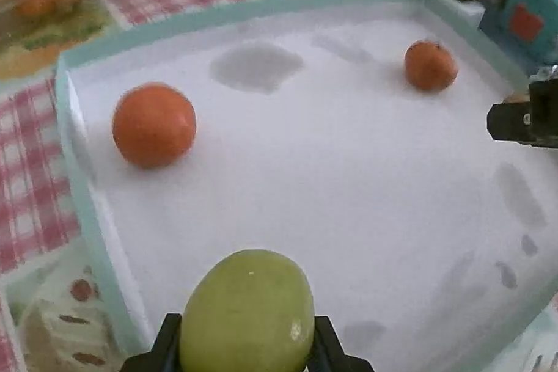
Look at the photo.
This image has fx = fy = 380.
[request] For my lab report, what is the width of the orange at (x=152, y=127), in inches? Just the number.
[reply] 1.5
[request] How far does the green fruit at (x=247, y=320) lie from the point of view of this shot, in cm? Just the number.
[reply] 8.9
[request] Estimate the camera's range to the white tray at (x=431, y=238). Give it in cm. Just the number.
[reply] 16.5
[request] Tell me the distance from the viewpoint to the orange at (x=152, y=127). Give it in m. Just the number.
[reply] 0.153
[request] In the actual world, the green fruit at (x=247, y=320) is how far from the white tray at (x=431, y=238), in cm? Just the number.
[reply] 11.9
